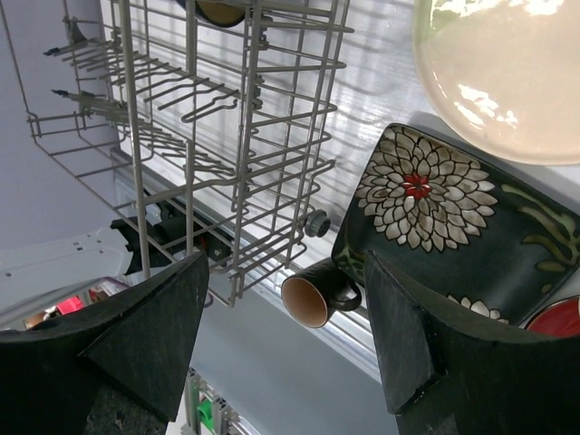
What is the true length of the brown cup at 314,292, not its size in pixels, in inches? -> 3.4in
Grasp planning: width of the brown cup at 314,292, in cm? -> 5.9cm
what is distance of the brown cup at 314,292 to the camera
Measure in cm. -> 40.6cm
